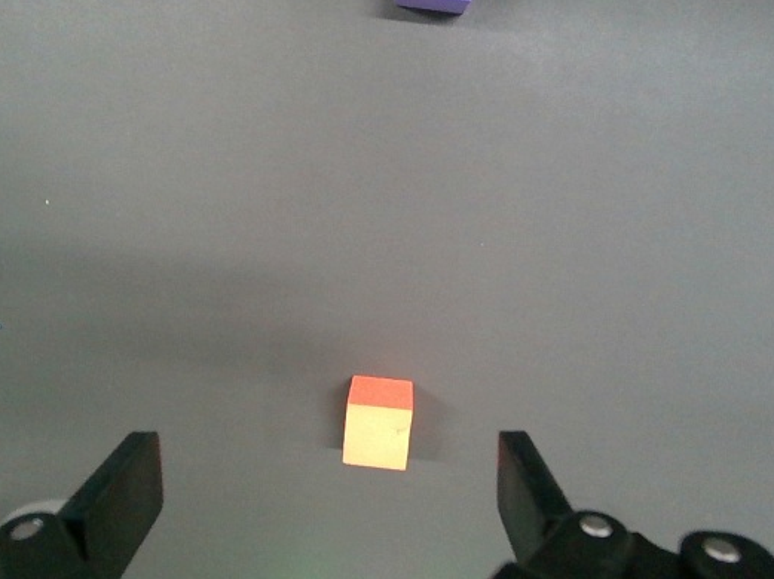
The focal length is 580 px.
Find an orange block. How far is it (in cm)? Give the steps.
Pixel: (381, 422)
Edges: (373, 466), (383, 378)
Apparent size = sqrt((383 - 373)^2 + (466 - 378)^2) = 89 px
Physical size: about 8.3 cm
Distance = focal length * physical size / apparent size = 580 * 8.3 / 89 = 54.1 cm
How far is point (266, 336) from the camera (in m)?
0.58
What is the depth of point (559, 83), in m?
0.51
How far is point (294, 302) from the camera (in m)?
0.57
